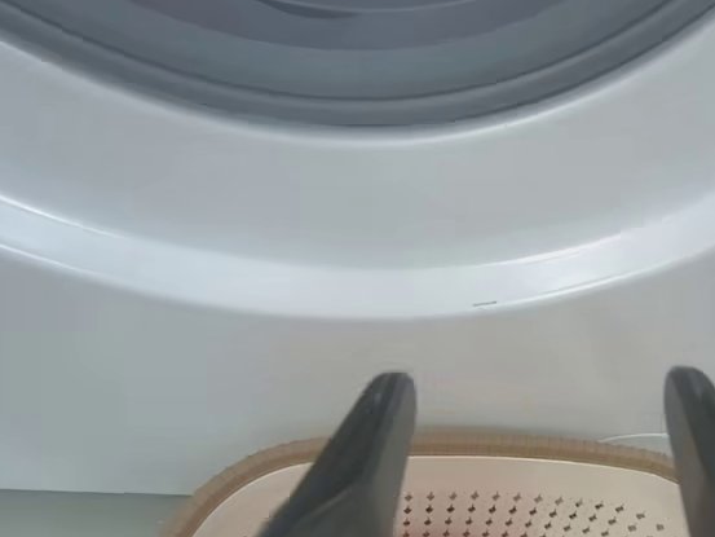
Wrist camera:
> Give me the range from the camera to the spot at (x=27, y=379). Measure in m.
0.368 m
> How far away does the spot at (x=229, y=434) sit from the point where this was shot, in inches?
15.6 in
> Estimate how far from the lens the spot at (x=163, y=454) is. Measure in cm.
42.6 cm
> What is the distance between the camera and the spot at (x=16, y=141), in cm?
26.7 cm
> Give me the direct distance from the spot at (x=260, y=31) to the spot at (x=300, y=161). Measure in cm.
4.7 cm
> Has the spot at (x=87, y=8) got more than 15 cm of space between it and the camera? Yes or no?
yes
